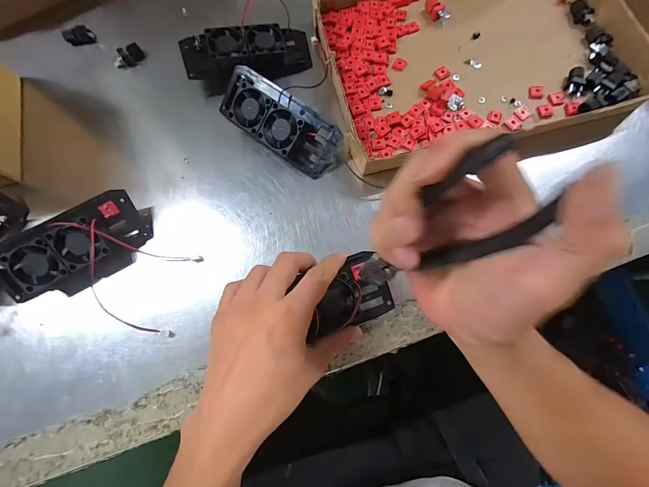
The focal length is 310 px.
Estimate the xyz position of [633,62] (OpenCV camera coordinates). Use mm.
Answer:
(320, -188, 323)

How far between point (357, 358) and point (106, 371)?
0.745ft

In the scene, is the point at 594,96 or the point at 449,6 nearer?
the point at 594,96

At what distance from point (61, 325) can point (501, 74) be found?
0.523 metres

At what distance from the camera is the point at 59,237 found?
27.9 cm

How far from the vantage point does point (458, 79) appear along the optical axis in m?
0.345

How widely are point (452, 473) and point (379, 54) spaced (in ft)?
1.795

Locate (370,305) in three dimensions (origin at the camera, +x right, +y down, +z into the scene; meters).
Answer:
(0.038, 0.051, 0.260)

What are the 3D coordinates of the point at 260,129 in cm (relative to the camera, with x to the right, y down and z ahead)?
(-6.4, -11.4, 31.4)

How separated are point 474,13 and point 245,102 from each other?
0.951 feet

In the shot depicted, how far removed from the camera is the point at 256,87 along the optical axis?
0.310 meters

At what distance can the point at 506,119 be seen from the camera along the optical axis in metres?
0.325

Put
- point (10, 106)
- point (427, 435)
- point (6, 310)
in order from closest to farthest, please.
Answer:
point (6, 310) → point (10, 106) → point (427, 435)

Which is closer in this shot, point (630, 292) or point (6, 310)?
point (6, 310)

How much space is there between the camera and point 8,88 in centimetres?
35.6

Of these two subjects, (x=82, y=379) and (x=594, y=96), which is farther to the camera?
(x=594, y=96)

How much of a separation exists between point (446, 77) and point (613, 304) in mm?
805

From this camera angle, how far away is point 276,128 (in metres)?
0.310

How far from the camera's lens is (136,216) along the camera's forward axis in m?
0.308

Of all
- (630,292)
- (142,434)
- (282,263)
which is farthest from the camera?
(630,292)

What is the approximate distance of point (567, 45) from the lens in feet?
1.153

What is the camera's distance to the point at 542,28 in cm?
36.3

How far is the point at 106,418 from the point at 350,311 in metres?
0.232
